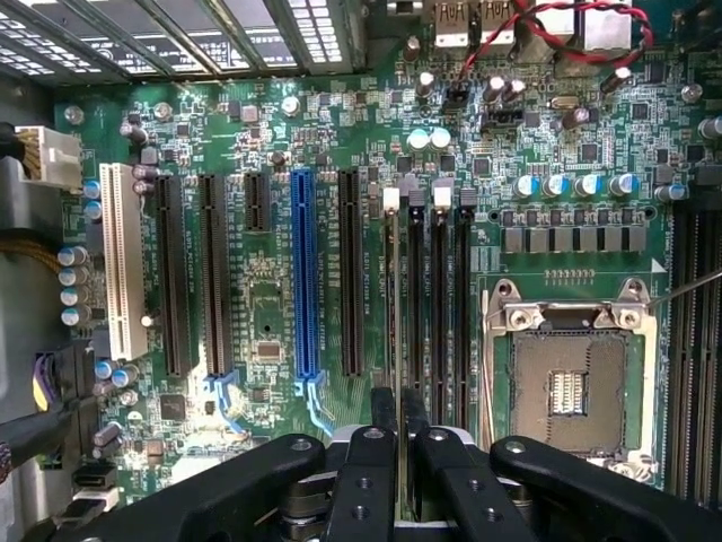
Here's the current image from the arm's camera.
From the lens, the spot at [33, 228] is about 193 millimetres away.
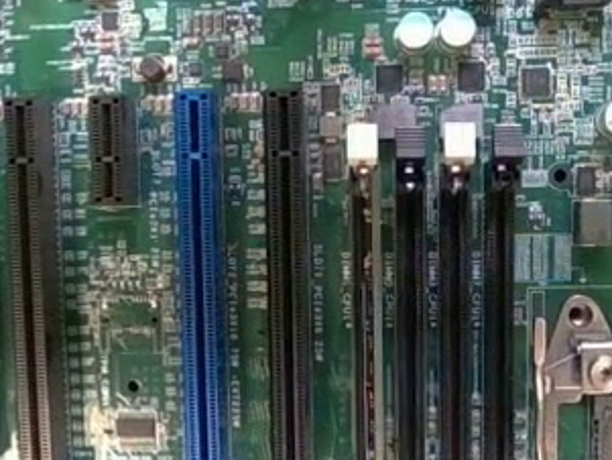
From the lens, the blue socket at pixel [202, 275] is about 183 millimetres away.
